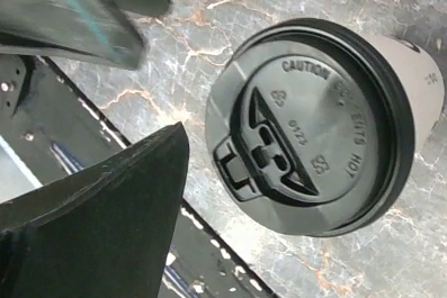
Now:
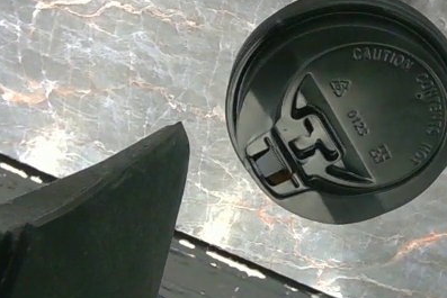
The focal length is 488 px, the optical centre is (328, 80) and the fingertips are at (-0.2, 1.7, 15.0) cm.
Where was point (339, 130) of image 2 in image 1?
[287, 141]
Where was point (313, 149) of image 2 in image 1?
[269, 158]
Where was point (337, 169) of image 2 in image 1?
[289, 179]
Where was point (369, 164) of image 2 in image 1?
[313, 175]
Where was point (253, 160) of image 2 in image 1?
[221, 163]
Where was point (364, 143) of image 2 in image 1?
[305, 153]
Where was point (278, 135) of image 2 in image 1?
[240, 143]
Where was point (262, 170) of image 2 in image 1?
[232, 175]
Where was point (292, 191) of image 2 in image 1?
[250, 196]
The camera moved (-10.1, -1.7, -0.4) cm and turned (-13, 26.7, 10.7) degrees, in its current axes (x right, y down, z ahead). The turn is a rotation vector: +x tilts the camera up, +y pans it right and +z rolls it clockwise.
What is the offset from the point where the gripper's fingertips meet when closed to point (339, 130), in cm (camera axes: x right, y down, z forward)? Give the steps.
Same point in image 1: (287, 141)
Lens distortion: small
Corrected for the turn = (287, 141) rotated by (13, -26.7, -10.7) degrees = (34, 61)
Disparity in x = 34 - 339 = -305 px
Pixels from centre = 34 - 328 = -294 px
Depth = (focal length * move right - pixels from centre * move ahead) / disparity = (488 * (-10.1) - (-294) * (-0.4)) / (-305) = (-4928.8 - 117.6) / (-305) = -5046.4 / (-305) = 16.5 cm
Right of the camera = (x - centre x) * depth / focal length = (339 - 328) * 16.5 / 488 = 0.4 cm
Down from the camera = (y - centre y) * depth / focal length = (130 - 80) * 16.5 / 488 = 1.7 cm
From the fingertips = (right, down, depth) - fingertips = (0.4, 1.7, 16.5) - (-0.2, 1.7, 15.0) = (0.6, 0.0, 1.5) cm
Would the fingertips close on that exact spot? maybe
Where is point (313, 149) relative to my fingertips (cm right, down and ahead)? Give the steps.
Same point in image 1: (269, 158)
Lens distortion: small
Corrected for the turn = (269, 158) rotated by (13, -26.7, -10.7) degrees = (16, 84)
Disparity in x = 16 - 313 = -297 px
Pixels from centre = 16 - 328 = -312 px
Depth = (focal length * move right - pixels from centre * move ahead) / disparity = (488 * (-10.1) - (-312) * (-0.4)) / (-297) = (-4928.8 - 124.8) / (-297) = -5053.6 / (-297) = 17.0 cm
Right of the camera = (x - centre x) * depth / focal length = (313 - 328) * 17.0 / 488 = -0.5 cm
Down from the camera = (y - centre y) * depth / focal length = (149 - 80) * 17.0 / 488 = 2.4 cm
From the fingertips = (right, down, depth) - fingertips = (-0.5, 2.4, 17.0) - (-0.2, 1.7, 15.0) = (-0.3, 0.7, 2.0) cm
Would the fingertips close on that exact spot? no
